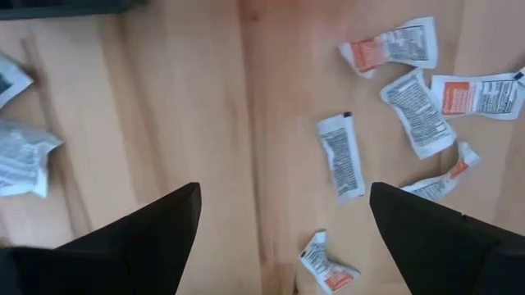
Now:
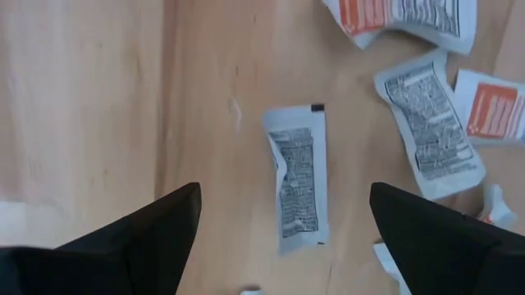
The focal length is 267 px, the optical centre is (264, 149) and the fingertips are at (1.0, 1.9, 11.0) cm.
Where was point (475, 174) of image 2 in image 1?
[450, 138]
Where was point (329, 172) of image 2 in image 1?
[359, 152]
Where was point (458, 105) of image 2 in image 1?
[434, 98]
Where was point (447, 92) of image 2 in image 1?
[426, 91]
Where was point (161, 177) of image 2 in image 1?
[255, 173]
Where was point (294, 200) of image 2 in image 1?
[341, 172]
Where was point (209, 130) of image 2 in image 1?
[283, 139]
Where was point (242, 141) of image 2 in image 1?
[304, 142]
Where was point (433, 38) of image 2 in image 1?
[412, 63]
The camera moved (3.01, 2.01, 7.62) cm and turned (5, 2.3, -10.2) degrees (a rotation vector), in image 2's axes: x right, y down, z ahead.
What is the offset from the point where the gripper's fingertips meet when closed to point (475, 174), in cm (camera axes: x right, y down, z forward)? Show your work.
Match in image 1: (450, 138)
Lens distortion: small
With the camera's turn undone = (450, 138) rotated by (-5, -2.3, 10.2) degrees = (433, 193)
Shift in x = 433 - 475 = -42 px
Pixels from centre = 433 - 264 = 169 px
Depth = (focal length · move right - pixels from centre · move ahead) / shift = (267 · 3.01 - 169 · 7.62) / (-42) = (803.67 - 1287.78) / (-42) = -484.11 / (-42) = 11.5 cm
Right of the camera = (x - centre x) · depth / focal length = (475 - 264) · 11.5 / 267 = 9.1 cm
Down from the camera = (y - centre y) · depth / focal length = (174 - 149) · 11.5 / 267 = 1.1 cm
Offset = (right, down, depth) - fingertips = (9.1, 1.1, 11.5) - (1.0, 1.9, 11.0) = (8.1, -0.8, 0.5) cm
Would the fingertips close on that exact spot? no
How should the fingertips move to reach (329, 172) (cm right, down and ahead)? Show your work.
Match in image 1: (359, 152)
Lens distortion: small
With the camera's turn undone = (359, 152) rotated by (-5, -2.3, 10.2) degrees = (344, 191)
Shift in y = 191 - 172 = 19 px
Pixels from centre = 191 - 149 = 42 px
Depth = (focal length · move down - pixels from centre · move ahead) / shift = (267 · 2.01 - 42 · 7.62) / 19 = (536.67 - 320.04) / 19 = 216.63 / 19 = 11.4 cm
Right of the camera = (x - centre x) · depth / focal length = (329 - 264) · 11.4 / 267 = 2.8 cm
Down from the camera = (y - centre y) · depth / focal length = (172 - 149) · 11.4 / 267 = 1.0 cm
Offset = (right, down, depth) - fingertips = (2.8, 1.0, 11.4) - (1.0, 1.9, 11.0) = (1.8, -0.9, 0.4) cm
Would the fingertips close on that exact spot? maybe
